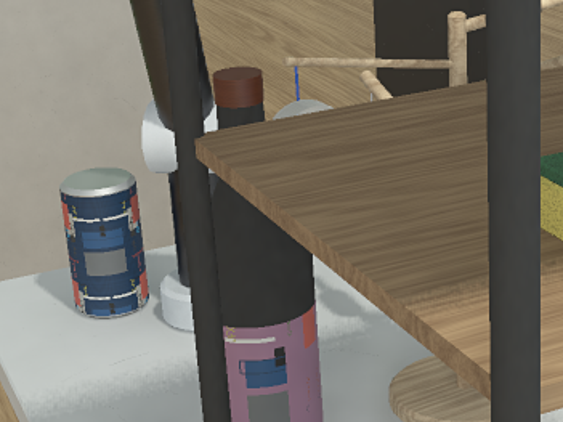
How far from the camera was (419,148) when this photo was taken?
63.3 centimetres

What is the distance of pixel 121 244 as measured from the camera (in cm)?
120.8

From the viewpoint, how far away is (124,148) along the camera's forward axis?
8.879ft

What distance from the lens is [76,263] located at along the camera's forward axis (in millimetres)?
1220

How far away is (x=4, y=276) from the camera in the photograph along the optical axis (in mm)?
2697

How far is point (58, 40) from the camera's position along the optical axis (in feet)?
8.505
